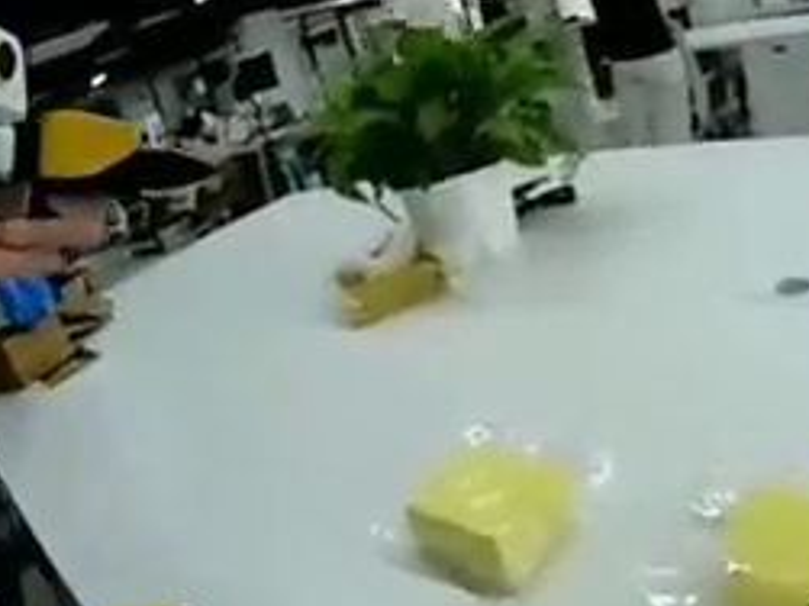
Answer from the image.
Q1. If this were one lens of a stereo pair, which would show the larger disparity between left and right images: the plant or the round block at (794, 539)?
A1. the round block

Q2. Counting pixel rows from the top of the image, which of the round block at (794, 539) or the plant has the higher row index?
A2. the round block

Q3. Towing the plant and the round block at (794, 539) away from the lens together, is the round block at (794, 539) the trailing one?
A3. yes

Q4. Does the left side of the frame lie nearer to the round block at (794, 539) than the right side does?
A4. no

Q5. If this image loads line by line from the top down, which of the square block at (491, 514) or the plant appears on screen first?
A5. the plant

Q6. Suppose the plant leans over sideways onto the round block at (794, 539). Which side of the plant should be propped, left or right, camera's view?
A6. right

